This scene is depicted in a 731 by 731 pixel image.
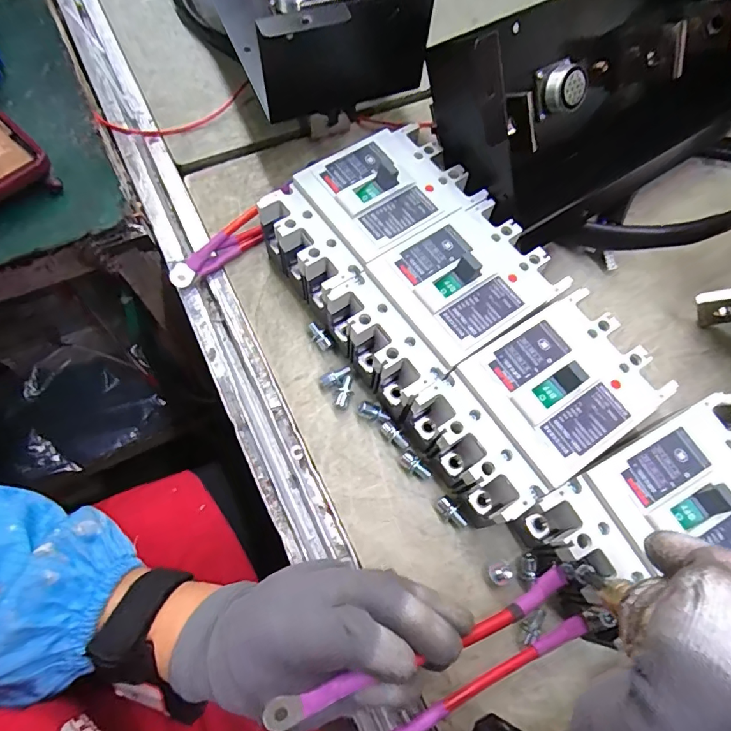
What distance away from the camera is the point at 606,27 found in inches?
16.43

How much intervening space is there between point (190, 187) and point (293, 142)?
10.8 centimetres

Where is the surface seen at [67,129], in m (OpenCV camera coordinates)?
(-0.253, -0.200, 0.403)

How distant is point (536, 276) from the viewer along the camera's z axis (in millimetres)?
333

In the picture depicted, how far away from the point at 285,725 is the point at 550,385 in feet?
0.746

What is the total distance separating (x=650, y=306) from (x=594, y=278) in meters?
0.052

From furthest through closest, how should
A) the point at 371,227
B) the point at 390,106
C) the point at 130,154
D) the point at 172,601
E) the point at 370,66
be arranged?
the point at 390,106, the point at 130,154, the point at 370,66, the point at 371,227, the point at 172,601

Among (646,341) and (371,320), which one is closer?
(371,320)

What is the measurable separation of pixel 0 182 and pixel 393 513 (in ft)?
1.254

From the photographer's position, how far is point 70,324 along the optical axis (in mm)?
703

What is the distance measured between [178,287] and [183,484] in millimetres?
184

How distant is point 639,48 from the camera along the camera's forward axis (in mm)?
437

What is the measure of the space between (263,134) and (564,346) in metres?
0.333

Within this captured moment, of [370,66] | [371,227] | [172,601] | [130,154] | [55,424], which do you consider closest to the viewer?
[172,601]

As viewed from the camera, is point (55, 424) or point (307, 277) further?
point (55, 424)

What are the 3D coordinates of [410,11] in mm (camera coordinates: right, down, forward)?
(32, -253, 340)

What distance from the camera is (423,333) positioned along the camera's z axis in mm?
303

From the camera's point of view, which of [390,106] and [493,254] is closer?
[493,254]

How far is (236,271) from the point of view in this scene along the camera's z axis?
39.0cm

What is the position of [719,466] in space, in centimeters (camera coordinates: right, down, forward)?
(21.1, 6.0, 27.7)

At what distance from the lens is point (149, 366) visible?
74.8cm

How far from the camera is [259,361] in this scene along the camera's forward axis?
0.369 meters

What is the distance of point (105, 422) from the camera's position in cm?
70.8
